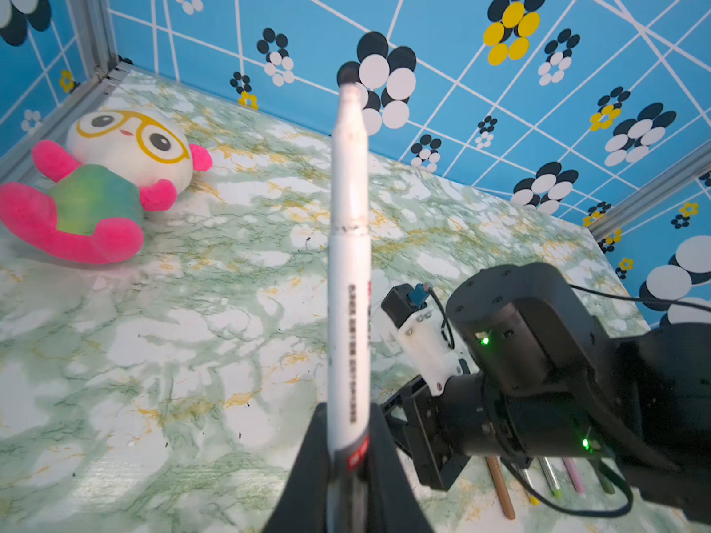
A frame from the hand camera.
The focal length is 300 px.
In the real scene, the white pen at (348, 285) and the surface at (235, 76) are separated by 60.0 cm, point to point.
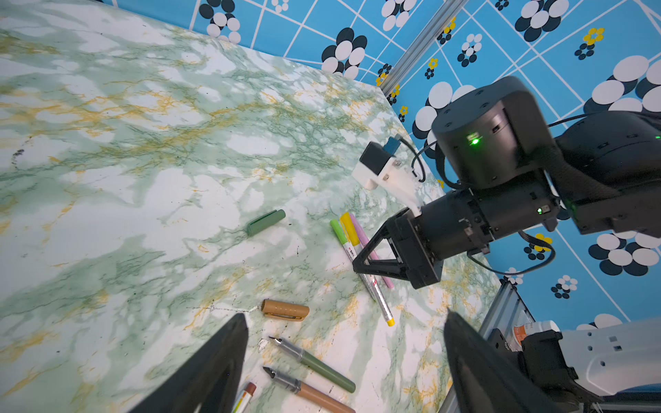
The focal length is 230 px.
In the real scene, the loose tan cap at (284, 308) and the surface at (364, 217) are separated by 22.4 cm, point to point.
